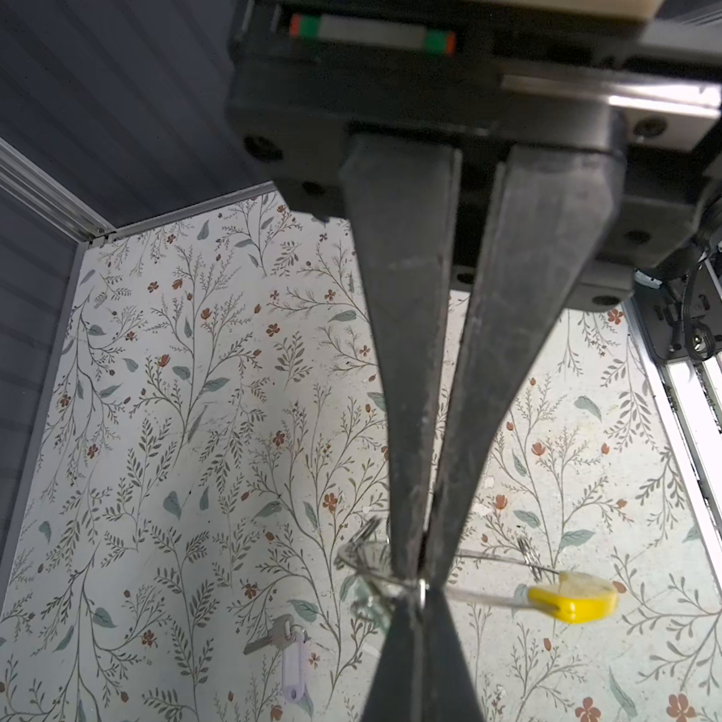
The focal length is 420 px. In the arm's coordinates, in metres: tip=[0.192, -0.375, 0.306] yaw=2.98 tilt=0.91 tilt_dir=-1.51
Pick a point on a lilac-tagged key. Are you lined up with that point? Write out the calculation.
Lilac-tagged key: at (273, 639)
Spot straight below the gripper: (508, 580)
Gap right in the image ≈ -0.215 m
Gap up in the image ≈ -0.045 m
Image right, in the arm's axes = (cos(yaw), sin(yaw)) = (cos(2.98), sin(2.98)) = (-0.987, 0.161)
Image up, in the arm's axes = (-sin(yaw), cos(yaw)) = (-0.161, -0.987)
Move = gap right · image right + gap up · image up = -0.215 · (-0.987, 0.161) + (-0.045) · (-0.161, -0.987) = (0.219, 0.010) m
Goal = tip + move = (0.192, -0.375) + (0.219, 0.010) = (0.411, -0.365) m
Distance to move = √(0.219² + 0.010²) = 0.219 m
Lined up (within 0.02 m)? 0.219 ≥ 0.02, so no
